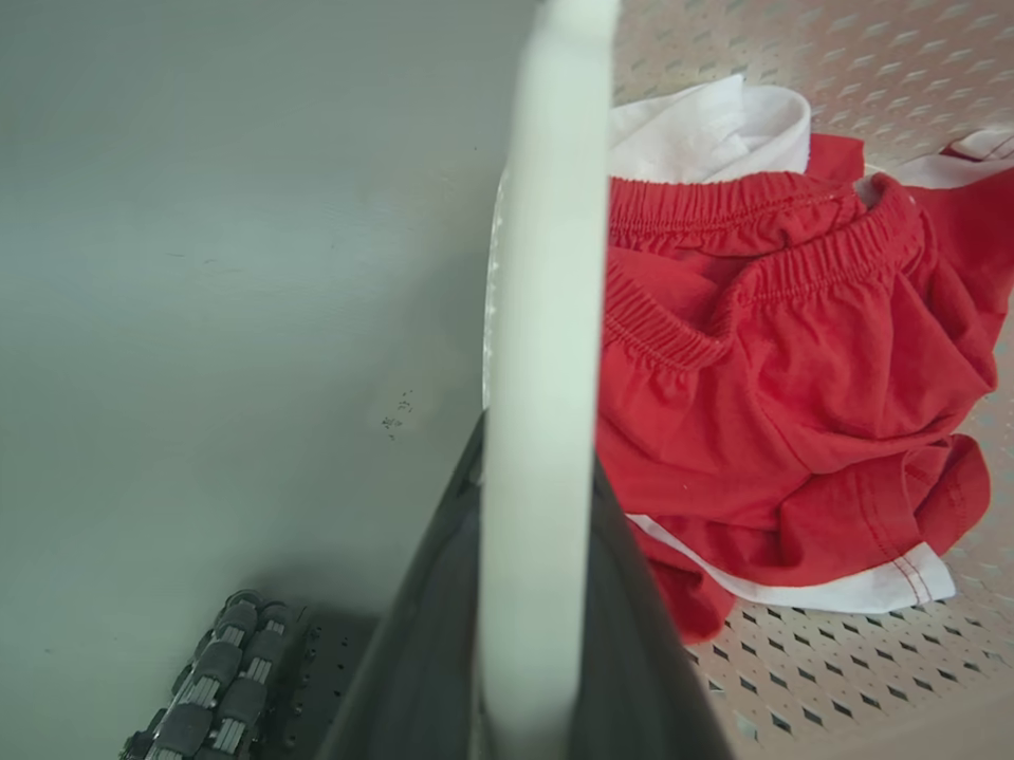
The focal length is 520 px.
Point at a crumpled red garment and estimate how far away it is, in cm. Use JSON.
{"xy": [798, 390], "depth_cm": 16.8}
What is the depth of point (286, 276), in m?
0.339
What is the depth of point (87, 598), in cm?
34.1
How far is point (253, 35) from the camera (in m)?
0.305
